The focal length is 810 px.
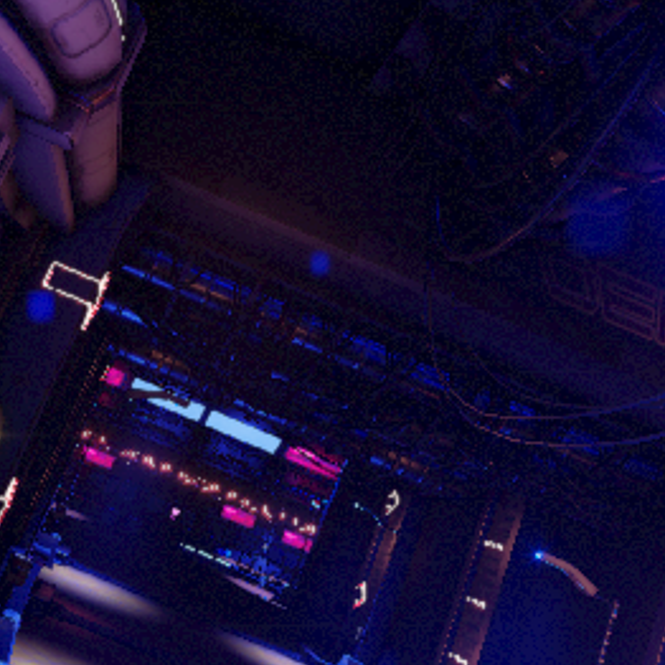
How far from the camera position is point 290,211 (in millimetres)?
13871

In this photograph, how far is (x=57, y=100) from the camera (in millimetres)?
8166

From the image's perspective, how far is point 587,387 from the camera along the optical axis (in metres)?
17.1

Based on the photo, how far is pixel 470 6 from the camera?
11.8m

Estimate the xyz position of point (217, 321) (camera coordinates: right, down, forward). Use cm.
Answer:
(-251, -27, 1682)

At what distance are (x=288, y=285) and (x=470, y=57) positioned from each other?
5990 mm

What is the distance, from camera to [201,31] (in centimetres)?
1416

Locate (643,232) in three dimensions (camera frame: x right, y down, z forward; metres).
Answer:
(5.51, -1.90, 15.93)

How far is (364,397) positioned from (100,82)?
10285 millimetres

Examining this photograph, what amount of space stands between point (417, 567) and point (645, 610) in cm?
1264

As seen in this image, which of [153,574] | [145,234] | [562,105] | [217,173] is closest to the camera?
[562,105]

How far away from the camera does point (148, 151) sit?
13336 millimetres

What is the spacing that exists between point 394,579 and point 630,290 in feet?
63.1

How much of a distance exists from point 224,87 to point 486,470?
10470mm

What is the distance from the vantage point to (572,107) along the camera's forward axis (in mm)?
10680

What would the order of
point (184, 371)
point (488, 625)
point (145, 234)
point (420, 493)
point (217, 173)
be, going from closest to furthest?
point (217, 173) → point (145, 234) → point (488, 625) → point (184, 371) → point (420, 493)

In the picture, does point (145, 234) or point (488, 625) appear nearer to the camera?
point (145, 234)

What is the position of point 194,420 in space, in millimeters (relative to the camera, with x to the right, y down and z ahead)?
(-8671, 5224, 48924)

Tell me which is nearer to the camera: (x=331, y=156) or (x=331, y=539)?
(x=331, y=156)

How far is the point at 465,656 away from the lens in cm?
2441

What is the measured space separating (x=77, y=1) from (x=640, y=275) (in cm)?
1169

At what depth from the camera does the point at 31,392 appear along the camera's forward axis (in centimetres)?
1271

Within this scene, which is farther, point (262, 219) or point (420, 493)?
point (420, 493)
